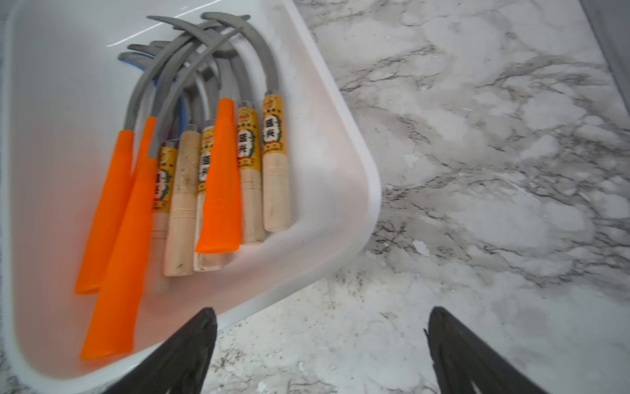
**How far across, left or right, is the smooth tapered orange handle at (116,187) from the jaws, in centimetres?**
left 17.7 centimetres

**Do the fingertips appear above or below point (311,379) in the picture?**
above

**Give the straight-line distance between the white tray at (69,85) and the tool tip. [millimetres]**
approximately 335 millimetres

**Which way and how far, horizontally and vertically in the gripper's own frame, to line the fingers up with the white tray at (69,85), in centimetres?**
left 26.3 centimetres; up 8.1 centimetres

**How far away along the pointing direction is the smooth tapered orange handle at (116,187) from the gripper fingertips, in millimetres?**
approximately 112 millimetres

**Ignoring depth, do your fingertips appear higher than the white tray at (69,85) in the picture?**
no

